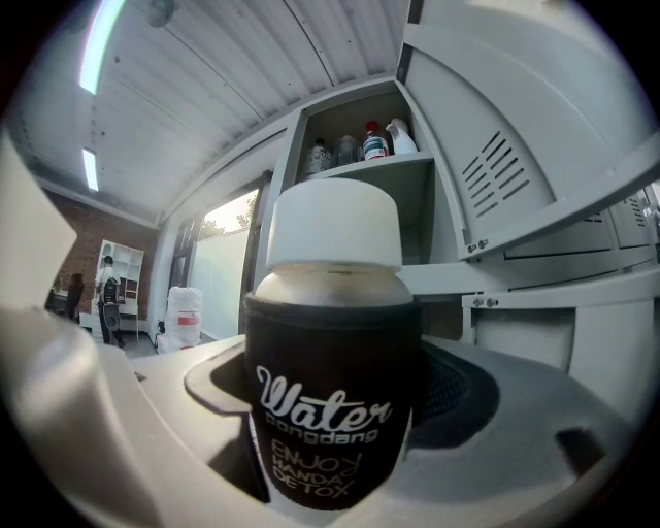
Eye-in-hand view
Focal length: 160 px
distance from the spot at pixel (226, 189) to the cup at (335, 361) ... 237.8 cm
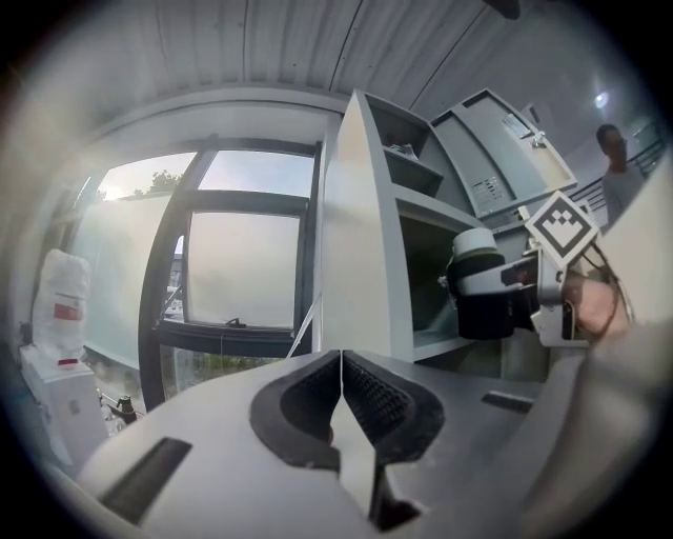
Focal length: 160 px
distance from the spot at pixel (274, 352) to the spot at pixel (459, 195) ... 95.4 cm
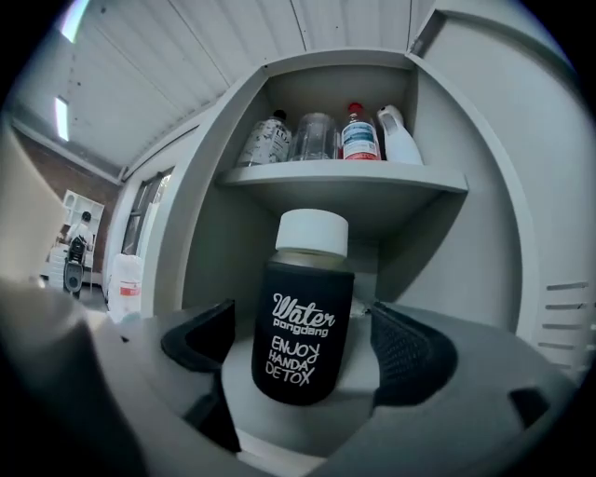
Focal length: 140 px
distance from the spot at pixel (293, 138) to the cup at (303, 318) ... 24.6 cm
